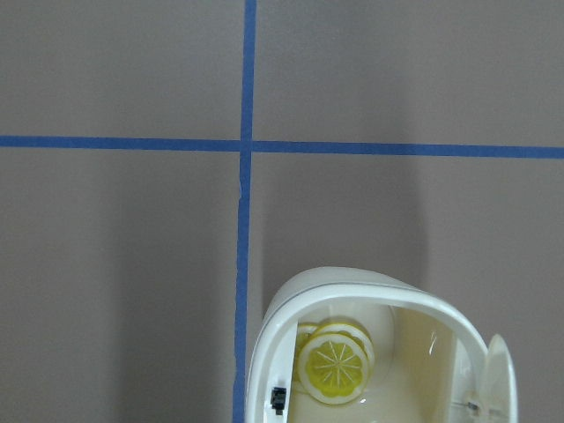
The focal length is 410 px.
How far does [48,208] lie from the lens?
0.358m

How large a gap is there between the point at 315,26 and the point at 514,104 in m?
0.187

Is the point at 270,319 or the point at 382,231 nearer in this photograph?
the point at 270,319

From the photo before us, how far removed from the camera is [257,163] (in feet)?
1.172

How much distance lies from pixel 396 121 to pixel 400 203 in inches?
2.84

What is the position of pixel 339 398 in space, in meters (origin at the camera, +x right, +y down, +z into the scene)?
(0.046, 0.154, 0.332)

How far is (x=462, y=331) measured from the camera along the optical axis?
224 mm

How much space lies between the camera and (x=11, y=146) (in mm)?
359

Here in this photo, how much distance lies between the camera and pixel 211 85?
358 mm

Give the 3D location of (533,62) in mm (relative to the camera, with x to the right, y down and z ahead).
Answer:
(220, -130, 357)

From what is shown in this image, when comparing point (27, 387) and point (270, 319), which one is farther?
point (27, 387)

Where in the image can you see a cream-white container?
(282, 335)

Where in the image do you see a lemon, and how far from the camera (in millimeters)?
(335, 363), 334 millimeters

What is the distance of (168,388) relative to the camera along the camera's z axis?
1.164ft

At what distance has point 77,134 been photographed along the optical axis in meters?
0.359

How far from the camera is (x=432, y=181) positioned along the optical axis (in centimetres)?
35.7

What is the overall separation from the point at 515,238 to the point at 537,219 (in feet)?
0.081

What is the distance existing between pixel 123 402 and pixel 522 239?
0.376 meters
